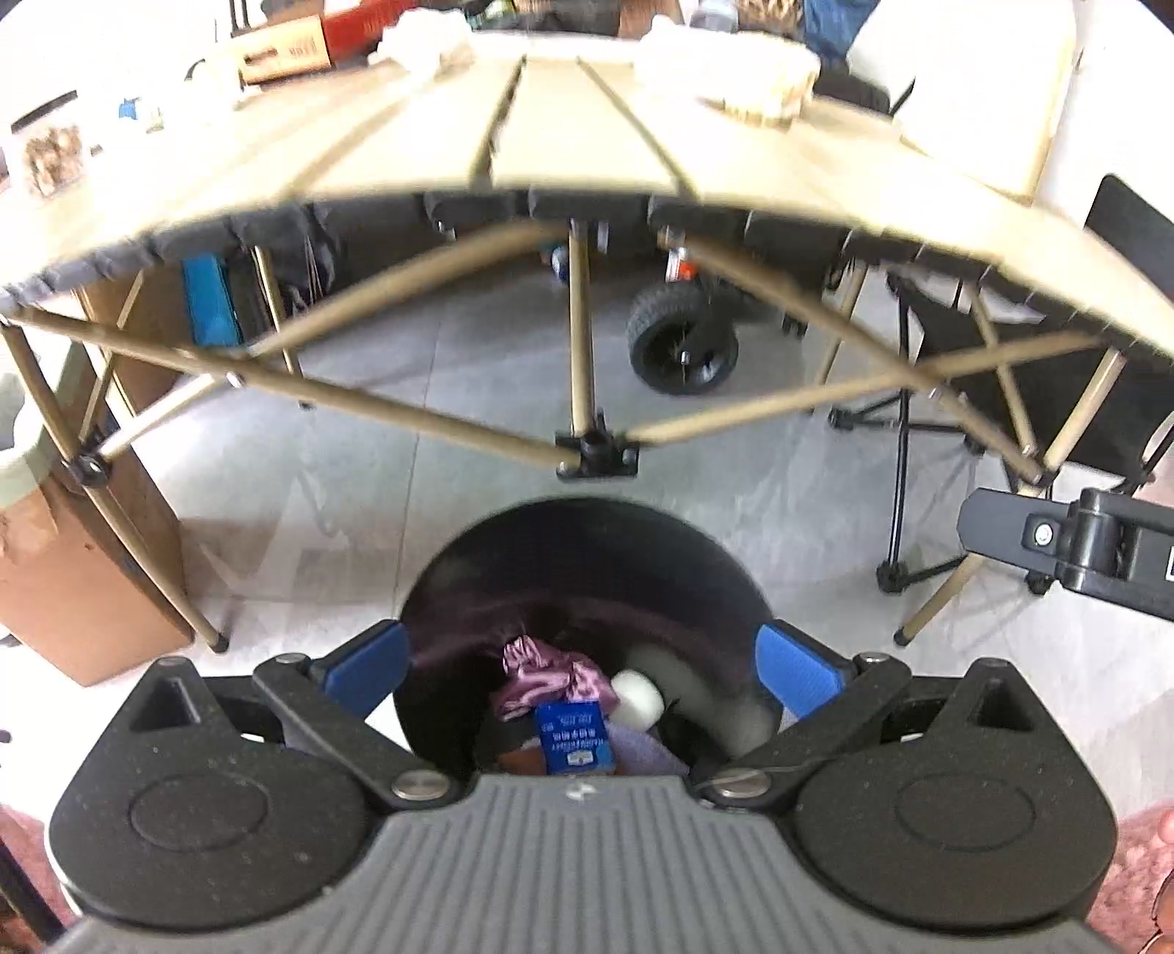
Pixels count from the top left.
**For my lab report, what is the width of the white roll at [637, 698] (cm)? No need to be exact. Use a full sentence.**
The real width of the white roll at [637, 698] is roughly 4 cm.

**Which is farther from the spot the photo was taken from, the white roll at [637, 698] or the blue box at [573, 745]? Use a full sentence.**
When the white roll at [637, 698] and the blue box at [573, 745] are compared by camera distance, the farther is the white roll.

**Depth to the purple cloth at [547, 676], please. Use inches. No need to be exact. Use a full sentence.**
The estimated depth of the purple cloth at [547, 676] from the camera is 18 in.

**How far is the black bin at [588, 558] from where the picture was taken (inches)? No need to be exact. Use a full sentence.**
From where the picture was taken, the black bin at [588, 558] is about 15 in away.

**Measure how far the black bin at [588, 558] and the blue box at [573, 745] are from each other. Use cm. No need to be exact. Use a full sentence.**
In the real scene, the black bin at [588, 558] and the blue box at [573, 745] are separated by 16 cm, point to point.

